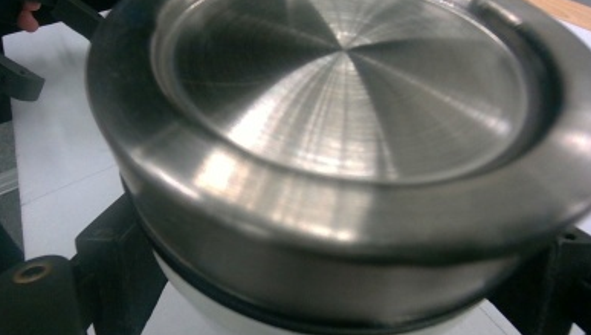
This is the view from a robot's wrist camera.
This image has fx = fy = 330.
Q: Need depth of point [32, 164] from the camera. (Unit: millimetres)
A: Looks like 235 mm.
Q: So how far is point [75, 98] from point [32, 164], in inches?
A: It comes to 2.9 in.
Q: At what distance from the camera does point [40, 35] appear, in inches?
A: I'd estimate 13.6 in.
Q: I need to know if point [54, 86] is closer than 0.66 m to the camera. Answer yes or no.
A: Yes
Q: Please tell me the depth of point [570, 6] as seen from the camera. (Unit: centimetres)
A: Point [570, 6] sits about 39.2 cm away.
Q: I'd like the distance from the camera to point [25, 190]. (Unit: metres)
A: Somewhere near 0.221 m.
